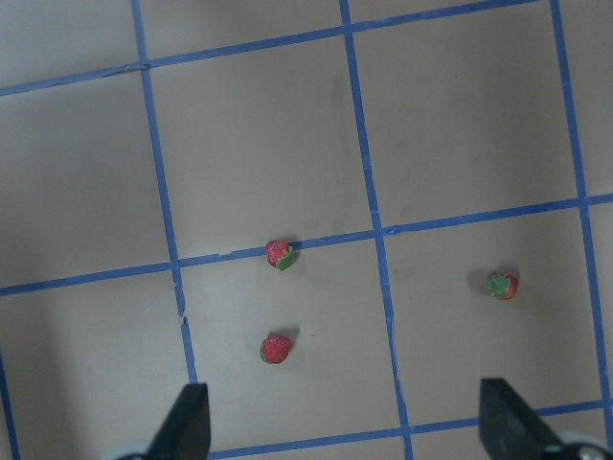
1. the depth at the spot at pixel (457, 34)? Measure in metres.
Approx. 0.507 metres
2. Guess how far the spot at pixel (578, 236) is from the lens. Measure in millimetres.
Approx. 512 millimetres
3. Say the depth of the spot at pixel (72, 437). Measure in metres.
Approx. 0.544 metres
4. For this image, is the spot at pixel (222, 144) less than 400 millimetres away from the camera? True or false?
False
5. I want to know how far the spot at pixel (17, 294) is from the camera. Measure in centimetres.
Approx. 54.0 centimetres
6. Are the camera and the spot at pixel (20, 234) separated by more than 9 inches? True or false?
True
